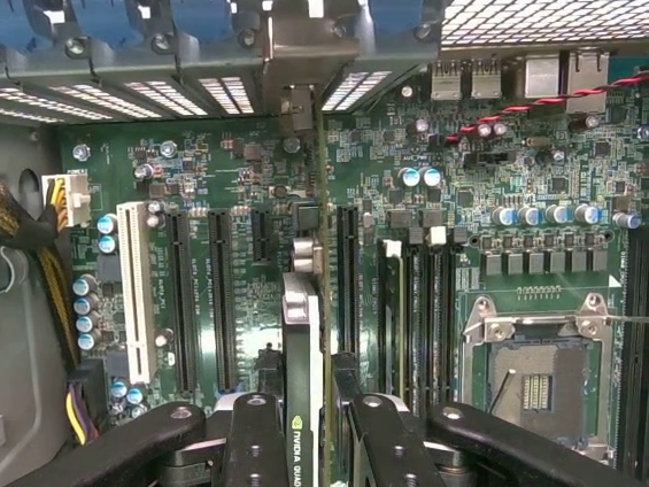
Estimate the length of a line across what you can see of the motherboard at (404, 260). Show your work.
Real span ≈ 27.6 cm
Opposite edges: (72, 236), (626, 276)
Span in the image = √((626 - 72)² + (276 - 236)²) = 555 px
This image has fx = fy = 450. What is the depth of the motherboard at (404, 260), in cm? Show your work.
Depth = focal length × real span / span in the image = 450 × 27.6 / 555 = 22.4 cm
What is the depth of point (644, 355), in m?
0.227
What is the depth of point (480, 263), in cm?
22.2
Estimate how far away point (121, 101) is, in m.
0.152
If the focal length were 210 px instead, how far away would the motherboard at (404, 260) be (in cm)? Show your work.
Depth = focal length × real span / span in the image = 210 × 27.6 / 555 = 10.4 cm
